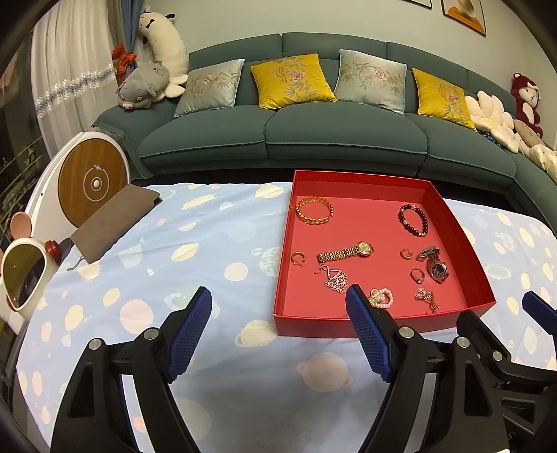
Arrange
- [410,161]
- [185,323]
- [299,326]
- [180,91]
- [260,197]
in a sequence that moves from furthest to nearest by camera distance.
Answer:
[180,91] → [410,161] → [260,197] → [299,326] → [185,323]

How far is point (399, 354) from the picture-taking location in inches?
2.38

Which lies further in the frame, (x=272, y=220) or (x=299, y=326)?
(x=272, y=220)

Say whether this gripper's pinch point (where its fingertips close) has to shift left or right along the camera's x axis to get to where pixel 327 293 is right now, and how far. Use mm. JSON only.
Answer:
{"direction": "right", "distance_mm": 53}

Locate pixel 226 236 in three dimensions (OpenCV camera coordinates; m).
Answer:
(-0.075, 0.003, 0.302)

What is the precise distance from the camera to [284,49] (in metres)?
1.043

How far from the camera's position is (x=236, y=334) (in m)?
0.198

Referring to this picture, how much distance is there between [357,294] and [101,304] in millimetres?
324

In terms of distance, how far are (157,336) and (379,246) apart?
27.3 centimetres

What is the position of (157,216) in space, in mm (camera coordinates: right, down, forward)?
(-229, -34, 357)

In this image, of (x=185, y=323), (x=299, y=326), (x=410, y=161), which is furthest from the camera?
(x=410, y=161)

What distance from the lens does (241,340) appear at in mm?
193

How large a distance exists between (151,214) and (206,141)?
2.011 feet

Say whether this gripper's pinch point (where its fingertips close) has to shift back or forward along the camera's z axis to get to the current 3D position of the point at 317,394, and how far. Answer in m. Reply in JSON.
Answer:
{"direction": "forward", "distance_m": 0.019}

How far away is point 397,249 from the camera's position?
262mm

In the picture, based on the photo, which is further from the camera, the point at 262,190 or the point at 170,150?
the point at 170,150

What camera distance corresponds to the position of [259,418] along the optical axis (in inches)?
5.33

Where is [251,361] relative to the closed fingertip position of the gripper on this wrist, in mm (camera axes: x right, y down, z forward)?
(-26, 85, 46)

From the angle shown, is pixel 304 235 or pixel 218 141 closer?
pixel 304 235

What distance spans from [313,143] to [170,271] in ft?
2.364

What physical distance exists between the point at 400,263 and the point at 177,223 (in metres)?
0.336

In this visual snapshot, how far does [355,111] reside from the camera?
847 mm

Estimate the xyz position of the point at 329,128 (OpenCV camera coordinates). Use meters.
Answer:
(0.199, -0.421, 0.768)

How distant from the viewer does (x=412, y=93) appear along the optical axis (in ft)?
3.024

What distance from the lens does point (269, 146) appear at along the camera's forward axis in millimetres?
839

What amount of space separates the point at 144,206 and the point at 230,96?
3.205 ft

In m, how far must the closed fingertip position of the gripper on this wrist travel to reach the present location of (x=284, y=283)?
0.089
